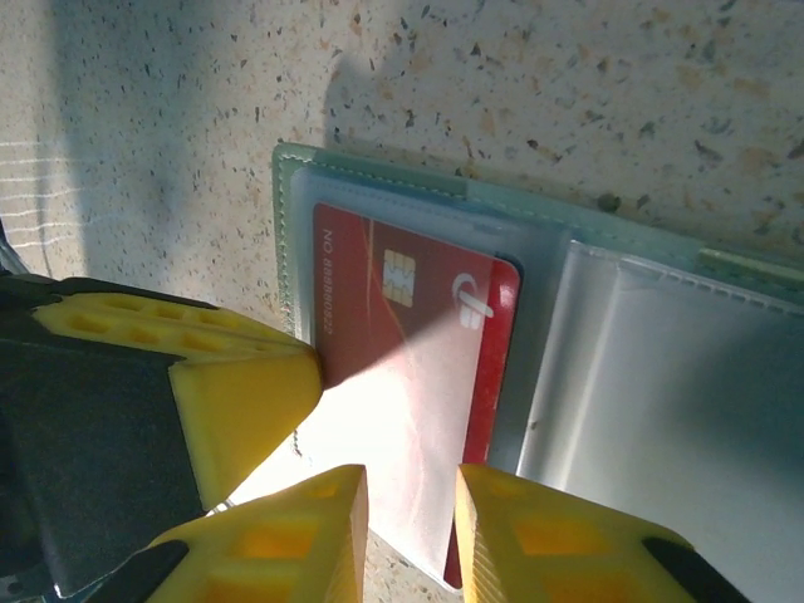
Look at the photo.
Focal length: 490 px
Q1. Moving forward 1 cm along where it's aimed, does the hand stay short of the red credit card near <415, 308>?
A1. yep

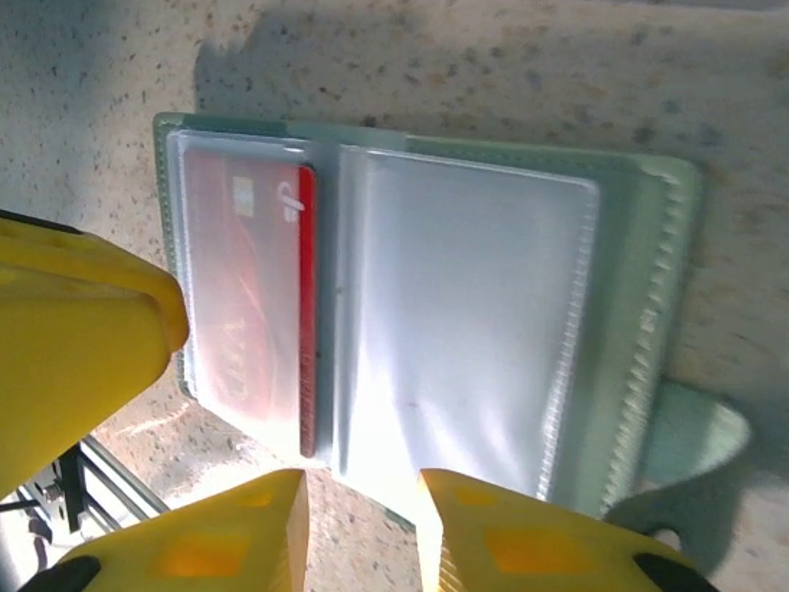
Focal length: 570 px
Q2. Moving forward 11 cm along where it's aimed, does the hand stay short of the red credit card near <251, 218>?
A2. nope

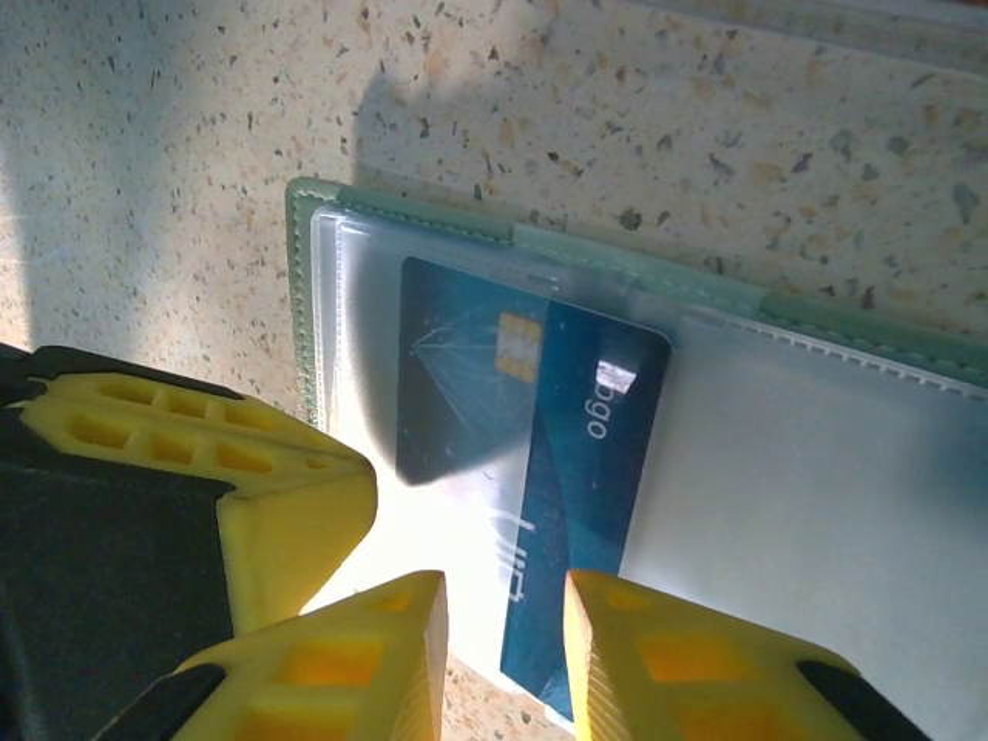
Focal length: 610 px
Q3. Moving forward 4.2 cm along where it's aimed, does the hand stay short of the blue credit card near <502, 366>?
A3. nope

